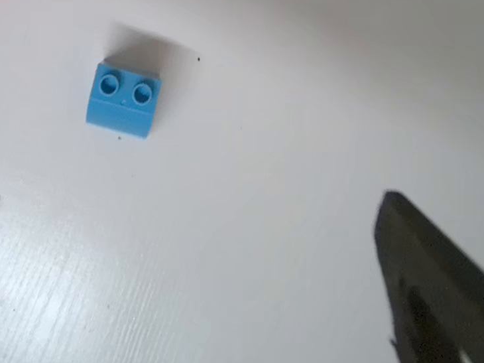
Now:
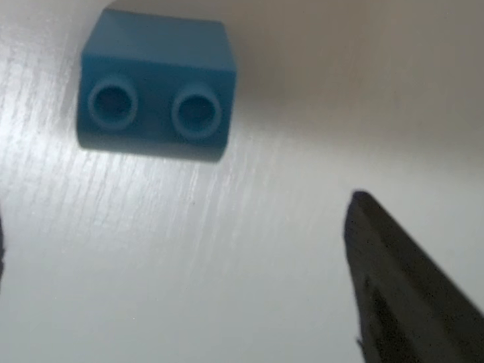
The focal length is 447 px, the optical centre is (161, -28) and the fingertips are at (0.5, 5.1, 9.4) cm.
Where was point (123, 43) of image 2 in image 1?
[114, 67]
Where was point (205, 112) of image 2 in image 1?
[145, 94]
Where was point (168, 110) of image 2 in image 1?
[131, 91]
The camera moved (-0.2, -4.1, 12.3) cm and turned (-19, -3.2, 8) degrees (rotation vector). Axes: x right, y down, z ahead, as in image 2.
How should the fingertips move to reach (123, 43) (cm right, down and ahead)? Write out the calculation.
In image 1: (114, 67)
Lens distortion: small
Corrected for the turn = (114, 67) rotated by (19, 3.2, -8) degrees = (143, -79)
Parallax in y = -79 - 43 = -122 px
Pixels from centre = -79 - (-28) = -51 px
Depth = (focal length · move down - pixels from centre · move ahead) / parallax = (447 · (-4.1) - (-51) · 12.3) / (-122) = (-1832.7 - (-627.3)) / (-122) = -1205.4 / (-122) = 9.9 cm
Right of the camera = (x - centre x) · depth / focal length = (123 - 161) · 9.9 / 447 = -0.8 cm
Down from the camera = (y - centre y) · depth / focal length = (43 - (-28)) · 9.9 / 447 = 1.6 cm
Offset = (right, down, depth) - fingertips = (-0.8, 1.6, 9.9) - (0.5, 5.1, 9.4) = (-1.3, -3.5, 0.5) cm
Is that point where the fingertips would close? no
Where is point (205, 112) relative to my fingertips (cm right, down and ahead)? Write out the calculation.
In image 1: (145, 94)
Lens distortion: small
Corrected for the turn = (145, 94) rotated by (19, 3.2, -8) degrees = (177, -57)
Parallax in y = -57 - 112 = -169 px
Pixels from centre = -57 - (-28) = -29 px
Depth = (focal length · move down - pixels from centre · move ahead) / parallax = (447 · (-4.1) - (-29) · 12.3) / (-169) = (-1832.7 - (-356.7)) / (-169) = -1476 / (-169) = 8.7 cm
Right of the camera ≈ 0.9 cm
Down from the camera ≈ 2.5 cm
Offset = (right, down, depth) - fingertips = (0.9, 2.5, 8.7) - (0.5, 5.1, 9.4) = (0.4, -2.6, -0.7) cm
Is that point where the fingertips would close? no
